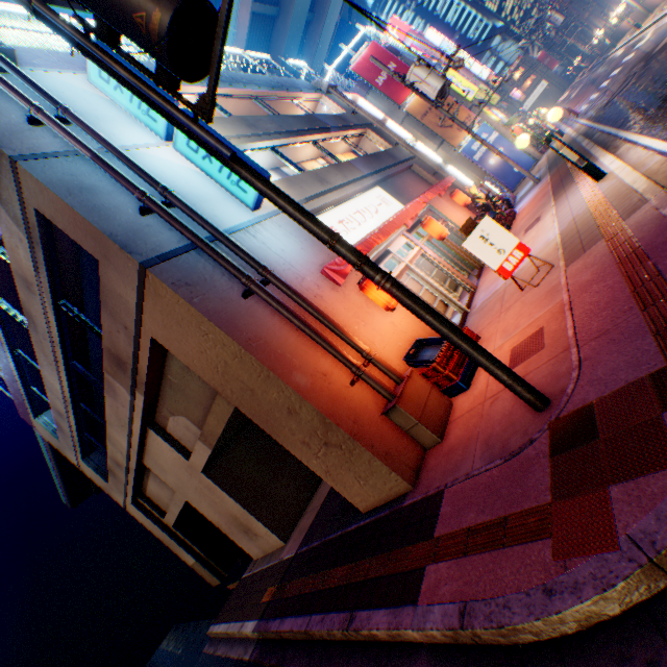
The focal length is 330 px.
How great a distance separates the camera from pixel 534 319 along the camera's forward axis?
577 centimetres

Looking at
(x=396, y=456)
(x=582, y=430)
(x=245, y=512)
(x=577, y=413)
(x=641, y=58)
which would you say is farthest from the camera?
(x=641, y=58)

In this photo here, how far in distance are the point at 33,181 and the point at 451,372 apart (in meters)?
8.15

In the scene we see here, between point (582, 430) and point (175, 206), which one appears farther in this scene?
point (175, 206)

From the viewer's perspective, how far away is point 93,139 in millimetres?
6648

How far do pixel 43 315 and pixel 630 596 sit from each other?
1172 cm

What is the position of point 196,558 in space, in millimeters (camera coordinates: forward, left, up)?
(15023, 6174, -10117)

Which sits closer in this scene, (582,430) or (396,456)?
(582,430)

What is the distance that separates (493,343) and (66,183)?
8472 mm

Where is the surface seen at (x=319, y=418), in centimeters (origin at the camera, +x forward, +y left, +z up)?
(550, 23, -140)

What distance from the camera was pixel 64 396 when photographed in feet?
38.0

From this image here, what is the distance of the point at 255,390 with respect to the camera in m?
5.94

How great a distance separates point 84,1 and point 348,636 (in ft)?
26.7

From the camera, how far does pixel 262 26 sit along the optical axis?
28312 millimetres

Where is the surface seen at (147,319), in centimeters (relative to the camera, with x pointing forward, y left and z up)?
(641, 358, 27)

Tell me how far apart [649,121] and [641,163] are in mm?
2847

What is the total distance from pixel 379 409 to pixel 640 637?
4.16m

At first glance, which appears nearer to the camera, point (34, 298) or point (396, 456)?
point (396, 456)

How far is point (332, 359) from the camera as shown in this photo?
20.4ft

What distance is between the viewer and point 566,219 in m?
8.10

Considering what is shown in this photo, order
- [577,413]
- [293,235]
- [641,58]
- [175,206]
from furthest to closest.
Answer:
[641,58], [293,235], [175,206], [577,413]

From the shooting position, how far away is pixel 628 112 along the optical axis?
436 inches

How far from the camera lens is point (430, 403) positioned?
19.8 ft
